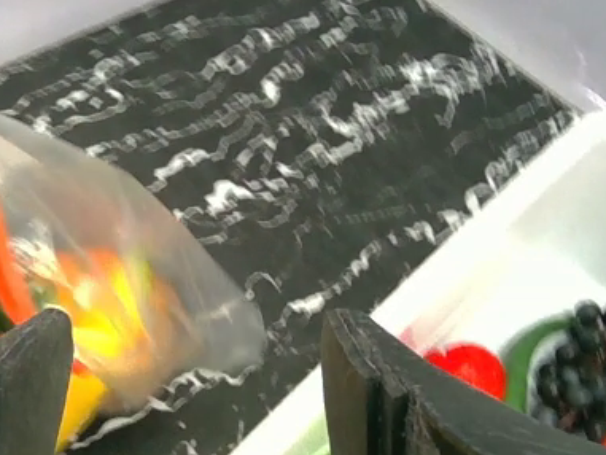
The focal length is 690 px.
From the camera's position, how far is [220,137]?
63.5cm

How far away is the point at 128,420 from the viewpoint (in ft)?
1.543

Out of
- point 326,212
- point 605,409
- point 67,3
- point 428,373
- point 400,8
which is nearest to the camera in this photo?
point 428,373

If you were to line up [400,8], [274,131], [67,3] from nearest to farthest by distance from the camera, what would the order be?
[274,131]
[67,3]
[400,8]

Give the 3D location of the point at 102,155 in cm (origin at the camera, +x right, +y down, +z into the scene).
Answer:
(-18.0, -6.5, 60.4)

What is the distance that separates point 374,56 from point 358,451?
0.653m

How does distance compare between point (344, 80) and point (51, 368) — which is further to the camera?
point (344, 80)

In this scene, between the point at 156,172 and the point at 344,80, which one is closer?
the point at 156,172

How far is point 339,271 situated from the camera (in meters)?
0.566

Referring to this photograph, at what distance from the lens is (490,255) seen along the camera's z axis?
1.538ft

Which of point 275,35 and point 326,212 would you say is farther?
point 275,35

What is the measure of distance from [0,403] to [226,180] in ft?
1.695

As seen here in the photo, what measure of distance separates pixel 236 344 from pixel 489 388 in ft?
0.583

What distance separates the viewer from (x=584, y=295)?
0.572m

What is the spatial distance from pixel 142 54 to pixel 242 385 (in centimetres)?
36.5

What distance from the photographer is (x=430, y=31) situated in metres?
0.759

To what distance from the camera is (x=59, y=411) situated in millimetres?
130

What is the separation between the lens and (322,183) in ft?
2.025

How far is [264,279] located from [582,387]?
0.789 feet

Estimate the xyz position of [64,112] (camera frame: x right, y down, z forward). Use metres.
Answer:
(-0.224, -0.108, 0.629)

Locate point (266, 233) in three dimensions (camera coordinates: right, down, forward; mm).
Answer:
(-32, 5, 578)

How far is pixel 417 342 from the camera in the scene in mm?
454

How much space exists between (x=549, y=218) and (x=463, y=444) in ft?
1.603
